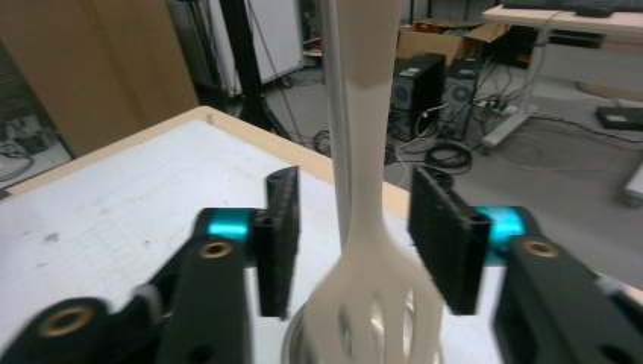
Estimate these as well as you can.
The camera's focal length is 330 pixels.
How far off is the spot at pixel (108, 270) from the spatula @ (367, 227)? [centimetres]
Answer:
42.8 cm
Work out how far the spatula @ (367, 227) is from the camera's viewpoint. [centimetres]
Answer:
11.6 cm
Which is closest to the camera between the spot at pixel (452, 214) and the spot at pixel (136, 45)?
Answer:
the spot at pixel (452, 214)
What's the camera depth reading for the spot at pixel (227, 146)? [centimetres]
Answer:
64.1 cm
